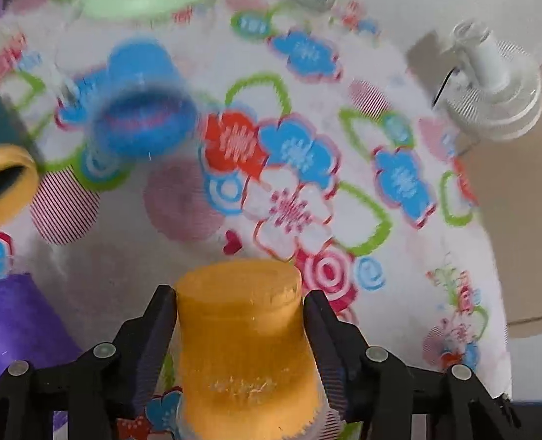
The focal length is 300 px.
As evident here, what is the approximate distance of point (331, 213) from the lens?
9.15 inches

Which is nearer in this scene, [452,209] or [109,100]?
[109,100]

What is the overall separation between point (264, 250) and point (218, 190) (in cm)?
5.3

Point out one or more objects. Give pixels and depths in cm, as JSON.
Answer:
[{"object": "blue cup", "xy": [141, 108], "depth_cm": 20.9}, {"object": "purple cup", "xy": [13, 334], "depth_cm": 9.1}, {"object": "orange cup", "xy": [247, 354], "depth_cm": 10.5}]

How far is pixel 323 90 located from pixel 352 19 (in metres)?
0.199

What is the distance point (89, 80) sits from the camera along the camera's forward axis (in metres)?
0.208

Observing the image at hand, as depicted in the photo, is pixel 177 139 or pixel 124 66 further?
pixel 177 139

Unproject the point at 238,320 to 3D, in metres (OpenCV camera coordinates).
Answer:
(-0.011, 0.036, 0.104)

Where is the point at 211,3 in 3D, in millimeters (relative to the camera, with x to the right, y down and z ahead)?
(-64, -259, 288)

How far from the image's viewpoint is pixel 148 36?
0.797 ft

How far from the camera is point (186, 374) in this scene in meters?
0.113

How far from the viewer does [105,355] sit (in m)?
0.069

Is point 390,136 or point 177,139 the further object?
point 390,136

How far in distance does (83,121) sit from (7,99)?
0.313ft

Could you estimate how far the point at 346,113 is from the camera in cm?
27.7

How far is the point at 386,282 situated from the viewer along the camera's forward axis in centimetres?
22.8

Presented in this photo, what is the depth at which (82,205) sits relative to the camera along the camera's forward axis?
0.579ft

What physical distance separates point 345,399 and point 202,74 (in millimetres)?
261
